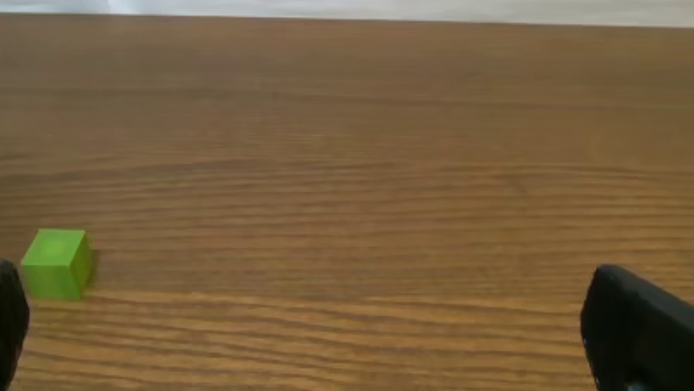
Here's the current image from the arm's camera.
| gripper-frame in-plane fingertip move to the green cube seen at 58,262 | left 13 cm, then down 14 cm |
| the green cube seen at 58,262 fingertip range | 25 cm |
